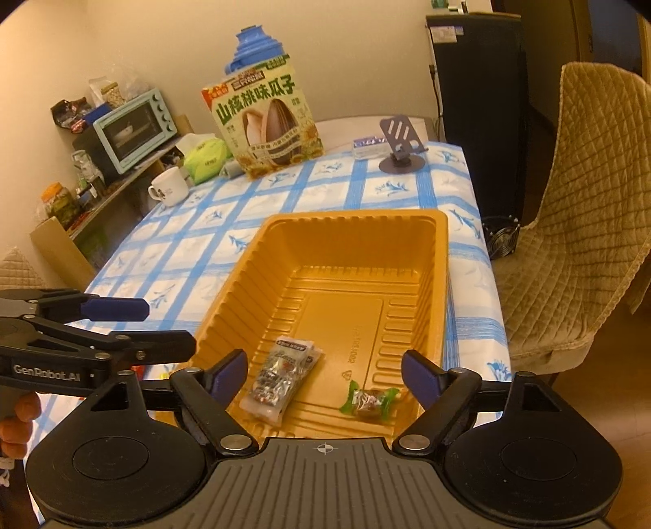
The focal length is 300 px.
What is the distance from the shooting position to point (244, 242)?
0.48 m

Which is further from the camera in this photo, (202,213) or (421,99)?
(421,99)

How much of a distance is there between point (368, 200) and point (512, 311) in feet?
1.45

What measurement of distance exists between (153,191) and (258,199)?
1.205 feet

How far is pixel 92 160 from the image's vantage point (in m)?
1.02

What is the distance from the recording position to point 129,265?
0.57 m

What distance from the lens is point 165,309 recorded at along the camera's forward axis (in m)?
0.42

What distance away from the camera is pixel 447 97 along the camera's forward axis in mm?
749

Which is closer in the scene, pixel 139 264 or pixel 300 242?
pixel 300 242

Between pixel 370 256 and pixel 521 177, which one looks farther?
pixel 521 177

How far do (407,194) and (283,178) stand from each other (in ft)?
0.95

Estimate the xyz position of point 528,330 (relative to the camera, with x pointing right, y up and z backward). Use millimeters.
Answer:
(455, -108, -565)

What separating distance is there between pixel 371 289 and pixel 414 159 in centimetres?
33.4

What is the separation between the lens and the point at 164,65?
1.08 m

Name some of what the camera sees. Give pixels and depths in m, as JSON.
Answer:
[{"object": "white mug", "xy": [169, 189], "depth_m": 0.686}, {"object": "packet", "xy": [281, 377], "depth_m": 0.263}, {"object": "green-wrapped candy", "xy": [368, 401], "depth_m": 0.234}, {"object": "phone stand", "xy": [401, 145], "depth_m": 0.480}, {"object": "orange tray", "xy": [442, 285], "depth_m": 0.234}, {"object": "green tissue pack", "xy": [206, 159], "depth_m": 0.748}]

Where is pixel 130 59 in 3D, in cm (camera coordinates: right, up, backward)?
(-100.7, 115.5, -102.0)

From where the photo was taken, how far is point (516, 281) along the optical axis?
0.66 meters

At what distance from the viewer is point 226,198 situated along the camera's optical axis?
635 millimetres
